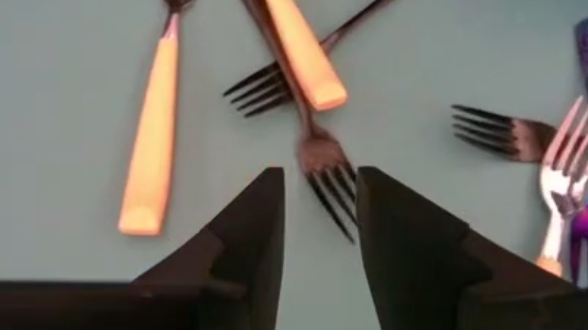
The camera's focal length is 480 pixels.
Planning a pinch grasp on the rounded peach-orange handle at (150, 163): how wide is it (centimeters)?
Around 2 cm across.
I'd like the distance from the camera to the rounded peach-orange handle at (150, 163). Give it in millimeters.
231 mm from the camera.
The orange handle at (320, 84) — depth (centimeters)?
Its depth is about 25 cm.
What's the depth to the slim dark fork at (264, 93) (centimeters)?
26 cm from the camera.
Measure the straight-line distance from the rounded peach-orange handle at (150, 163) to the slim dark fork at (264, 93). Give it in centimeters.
Close to 7 cm.
